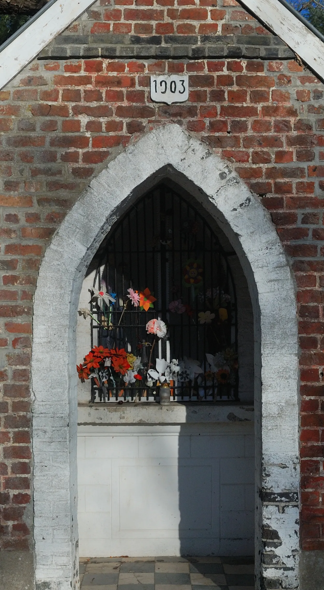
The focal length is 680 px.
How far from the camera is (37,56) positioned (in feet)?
13.5

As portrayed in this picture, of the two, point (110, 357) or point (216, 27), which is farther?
point (110, 357)

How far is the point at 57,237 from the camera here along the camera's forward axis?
4.12 metres

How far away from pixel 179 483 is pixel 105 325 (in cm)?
141

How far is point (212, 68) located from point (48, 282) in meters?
1.65

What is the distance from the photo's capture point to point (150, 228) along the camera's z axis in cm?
589

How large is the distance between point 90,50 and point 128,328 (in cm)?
250

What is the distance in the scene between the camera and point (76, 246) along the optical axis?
4125mm

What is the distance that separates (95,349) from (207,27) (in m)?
2.64

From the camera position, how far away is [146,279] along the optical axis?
590cm

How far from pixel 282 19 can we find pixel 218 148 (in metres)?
0.87

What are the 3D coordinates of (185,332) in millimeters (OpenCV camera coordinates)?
(203, 319, 5896)

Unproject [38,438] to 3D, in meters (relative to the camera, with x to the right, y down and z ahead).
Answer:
(-0.74, 0.85, 4.11)

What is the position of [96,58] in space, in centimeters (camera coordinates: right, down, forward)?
(-40, -145, 413)

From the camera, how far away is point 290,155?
4.15 metres

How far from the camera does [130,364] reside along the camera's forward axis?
571 cm

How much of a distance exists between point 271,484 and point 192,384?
1.74 m

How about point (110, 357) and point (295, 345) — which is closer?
point (295, 345)

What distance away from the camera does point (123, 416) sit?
555 cm

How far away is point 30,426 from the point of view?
4119mm

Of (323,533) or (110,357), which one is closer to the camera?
(323,533)
